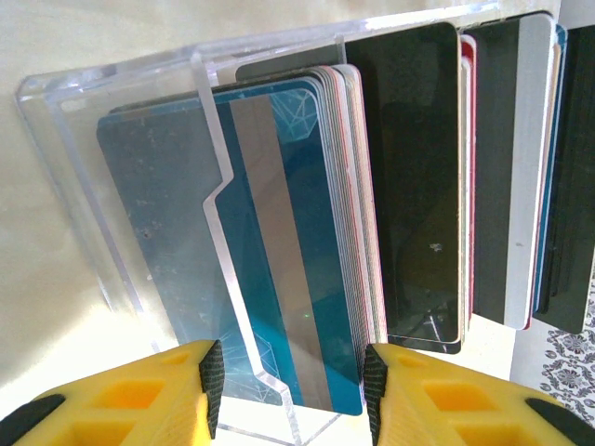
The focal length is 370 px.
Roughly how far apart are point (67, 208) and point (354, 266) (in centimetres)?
7.2

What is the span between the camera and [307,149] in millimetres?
72

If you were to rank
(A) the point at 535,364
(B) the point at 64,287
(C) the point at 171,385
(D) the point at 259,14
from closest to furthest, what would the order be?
(C) the point at 171,385
(B) the point at 64,287
(D) the point at 259,14
(A) the point at 535,364

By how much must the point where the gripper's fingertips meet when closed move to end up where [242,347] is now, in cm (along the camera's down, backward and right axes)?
(0.0, -0.9, -1.5)

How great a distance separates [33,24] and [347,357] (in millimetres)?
106

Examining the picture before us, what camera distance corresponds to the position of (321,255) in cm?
8.1

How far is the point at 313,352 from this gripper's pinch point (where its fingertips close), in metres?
0.005

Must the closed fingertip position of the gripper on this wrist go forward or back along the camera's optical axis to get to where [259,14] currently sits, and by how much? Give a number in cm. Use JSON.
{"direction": "forward", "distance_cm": 3.0}

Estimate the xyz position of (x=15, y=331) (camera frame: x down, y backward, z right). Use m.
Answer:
(0.025, -0.087, -0.066)

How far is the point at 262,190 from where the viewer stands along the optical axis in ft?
0.261

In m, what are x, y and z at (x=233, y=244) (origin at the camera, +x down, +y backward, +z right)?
(0.005, -0.089, -0.014)

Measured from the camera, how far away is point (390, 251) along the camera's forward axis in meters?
0.103

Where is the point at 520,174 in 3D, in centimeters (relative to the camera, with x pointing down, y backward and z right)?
(-1.4, -9.9, 6.2)

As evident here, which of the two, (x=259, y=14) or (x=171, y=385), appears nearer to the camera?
(x=171, y=385)

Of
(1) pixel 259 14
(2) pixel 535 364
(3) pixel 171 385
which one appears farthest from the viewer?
(2) pixel 535 364

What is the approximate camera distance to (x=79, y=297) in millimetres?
96

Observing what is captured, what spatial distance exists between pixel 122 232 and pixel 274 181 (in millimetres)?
51

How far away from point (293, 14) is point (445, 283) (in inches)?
4.28

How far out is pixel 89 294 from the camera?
0.098 m

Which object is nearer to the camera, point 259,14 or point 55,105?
point 55,105

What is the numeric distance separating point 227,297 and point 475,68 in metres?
0.087

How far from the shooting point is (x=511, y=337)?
1.748ft

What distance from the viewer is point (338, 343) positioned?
0.295 ft

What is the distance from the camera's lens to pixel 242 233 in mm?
87

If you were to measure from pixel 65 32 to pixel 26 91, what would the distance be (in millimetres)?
17

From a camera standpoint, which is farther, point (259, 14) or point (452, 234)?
point (259, 14)

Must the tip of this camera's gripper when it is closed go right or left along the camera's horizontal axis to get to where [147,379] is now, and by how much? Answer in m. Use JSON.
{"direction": "left", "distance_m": 0.028}
